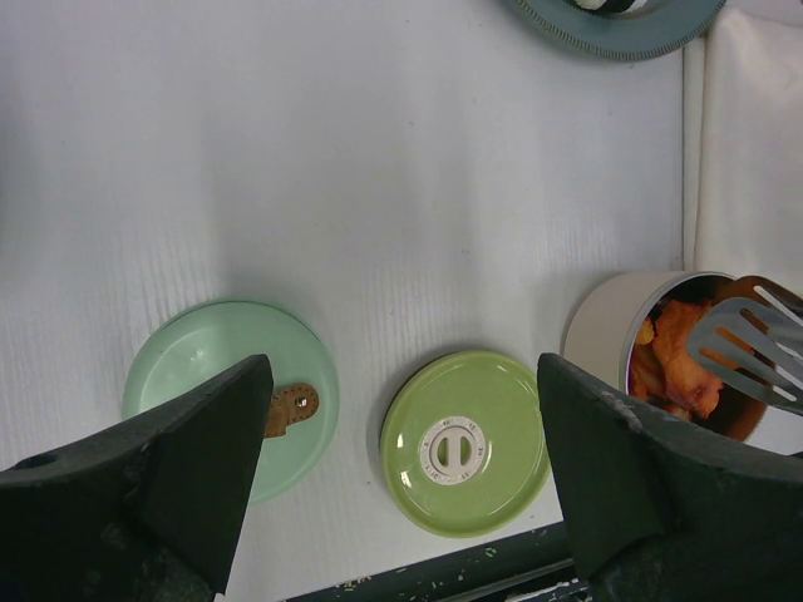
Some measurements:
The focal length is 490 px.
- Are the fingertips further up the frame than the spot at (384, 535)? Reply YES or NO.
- YES
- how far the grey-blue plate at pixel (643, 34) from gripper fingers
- Approximately 11.3 in
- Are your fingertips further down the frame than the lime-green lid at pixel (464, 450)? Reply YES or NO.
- NO
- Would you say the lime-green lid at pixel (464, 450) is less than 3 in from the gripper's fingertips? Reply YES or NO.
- NO
